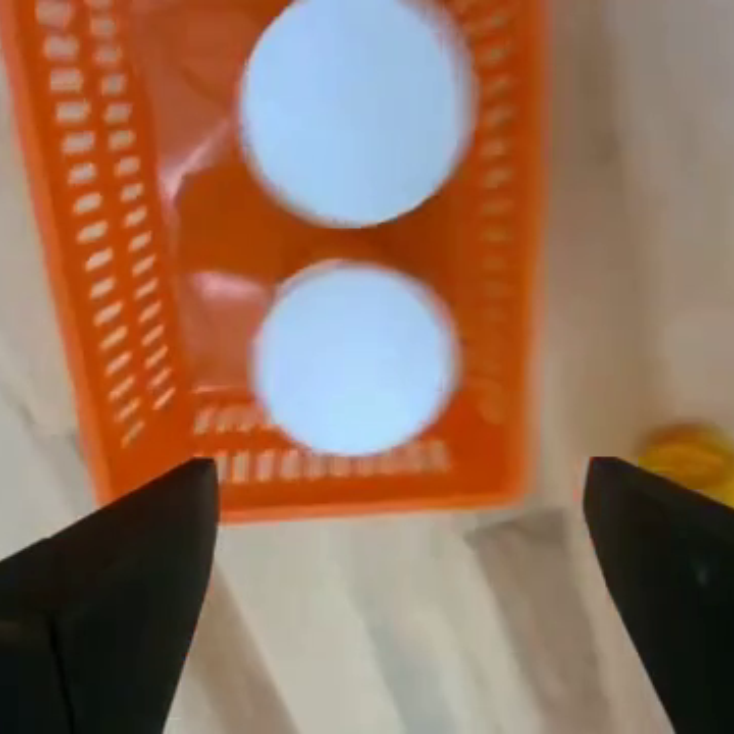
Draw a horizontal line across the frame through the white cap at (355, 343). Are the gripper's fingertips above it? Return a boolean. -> False.
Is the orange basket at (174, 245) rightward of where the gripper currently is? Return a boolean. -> false
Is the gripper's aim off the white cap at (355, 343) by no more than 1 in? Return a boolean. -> true
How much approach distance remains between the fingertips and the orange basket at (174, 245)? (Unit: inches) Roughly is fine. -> Around 4 in to go.
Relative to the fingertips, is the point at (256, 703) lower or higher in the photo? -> In the photo, the point at (256, 703) appears lower than the fingertips.
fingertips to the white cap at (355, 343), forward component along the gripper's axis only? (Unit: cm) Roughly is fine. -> That'd be 4 cm.
